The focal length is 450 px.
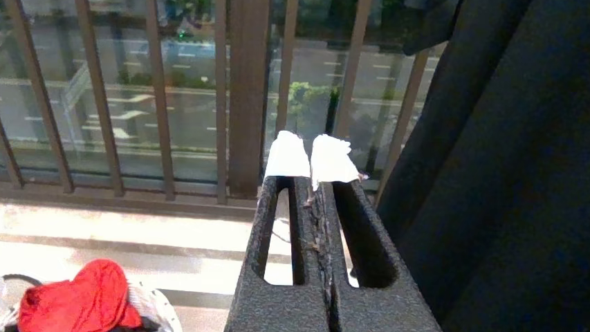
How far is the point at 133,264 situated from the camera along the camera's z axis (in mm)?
1151

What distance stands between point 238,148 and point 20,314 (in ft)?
1.77

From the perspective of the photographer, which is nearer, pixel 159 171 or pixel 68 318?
pixel 68 318

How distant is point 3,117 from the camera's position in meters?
1.04

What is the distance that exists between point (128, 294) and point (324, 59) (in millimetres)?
620

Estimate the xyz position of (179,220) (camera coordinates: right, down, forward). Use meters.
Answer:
(-0.289, 0.138, 1.109)

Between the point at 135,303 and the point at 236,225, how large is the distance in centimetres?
30.9

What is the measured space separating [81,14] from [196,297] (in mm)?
754

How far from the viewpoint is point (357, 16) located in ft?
2.80

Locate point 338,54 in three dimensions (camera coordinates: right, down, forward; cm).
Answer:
(8.6, -22.2, 90.7)

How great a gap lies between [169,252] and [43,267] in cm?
39.6

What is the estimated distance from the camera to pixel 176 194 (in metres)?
1.13

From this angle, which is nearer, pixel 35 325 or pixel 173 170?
pixel 35 325

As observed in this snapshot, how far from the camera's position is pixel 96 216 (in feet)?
3.62

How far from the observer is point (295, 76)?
94.0 cm

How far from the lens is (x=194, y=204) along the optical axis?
1109 mm

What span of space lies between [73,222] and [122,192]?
0.450 ft

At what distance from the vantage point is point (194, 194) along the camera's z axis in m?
1.13

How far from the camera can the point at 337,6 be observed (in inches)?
33.11

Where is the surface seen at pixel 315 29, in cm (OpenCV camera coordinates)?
(3.9, -26.3, 87.0)
